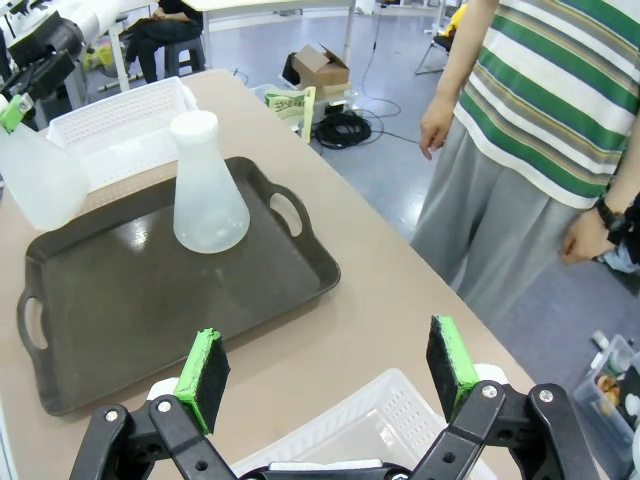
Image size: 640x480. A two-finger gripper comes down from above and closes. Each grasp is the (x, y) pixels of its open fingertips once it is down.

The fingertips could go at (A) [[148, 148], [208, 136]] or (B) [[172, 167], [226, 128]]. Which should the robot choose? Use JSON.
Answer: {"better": "B", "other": "finger_hits_object"}

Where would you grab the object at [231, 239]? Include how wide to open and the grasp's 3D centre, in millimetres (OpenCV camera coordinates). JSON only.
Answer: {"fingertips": [[166, 157], [230, 143]], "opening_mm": 71, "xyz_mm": [-133, -107, 367]}

